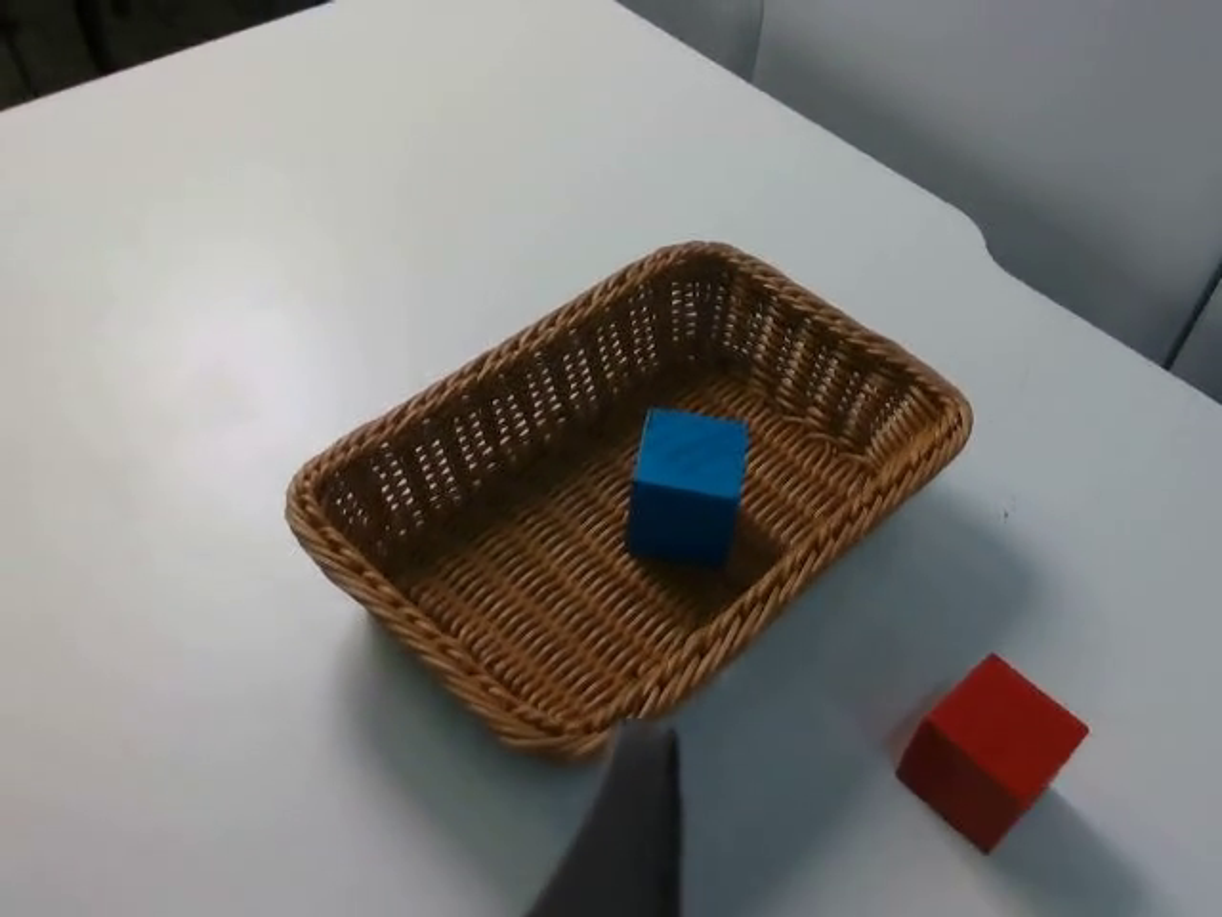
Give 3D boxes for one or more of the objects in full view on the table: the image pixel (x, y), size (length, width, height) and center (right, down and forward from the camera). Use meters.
1. red cube: [988, 751], [0.051, 0.049, 0.051], [0.156, 0.126, 0.487] m

